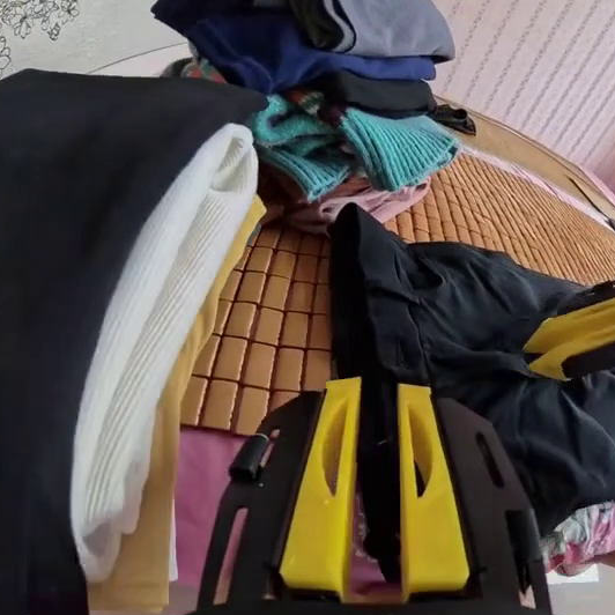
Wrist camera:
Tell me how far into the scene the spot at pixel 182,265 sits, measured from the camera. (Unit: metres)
0.153m
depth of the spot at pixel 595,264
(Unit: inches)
23.0in
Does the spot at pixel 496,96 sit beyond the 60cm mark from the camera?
yes
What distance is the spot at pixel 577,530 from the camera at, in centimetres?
19.1cm
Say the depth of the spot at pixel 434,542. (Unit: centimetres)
5.4cm
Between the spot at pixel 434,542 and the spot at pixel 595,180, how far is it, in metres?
2.364m
